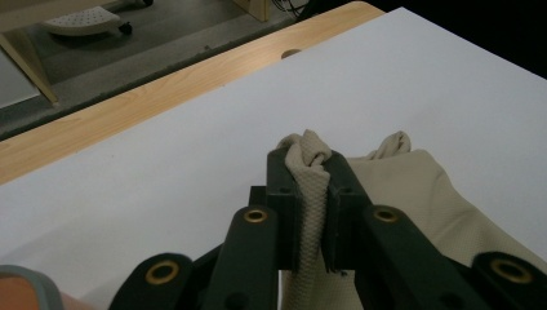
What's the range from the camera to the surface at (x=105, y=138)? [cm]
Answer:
33.5 centimeters
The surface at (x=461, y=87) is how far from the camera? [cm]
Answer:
40.2 centimeters
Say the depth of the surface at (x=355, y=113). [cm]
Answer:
36.8 centimeters
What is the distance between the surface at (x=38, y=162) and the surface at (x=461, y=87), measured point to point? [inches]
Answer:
22.6 inches
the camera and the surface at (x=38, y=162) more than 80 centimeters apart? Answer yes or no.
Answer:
No
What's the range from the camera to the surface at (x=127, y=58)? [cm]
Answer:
142.0 centimeters
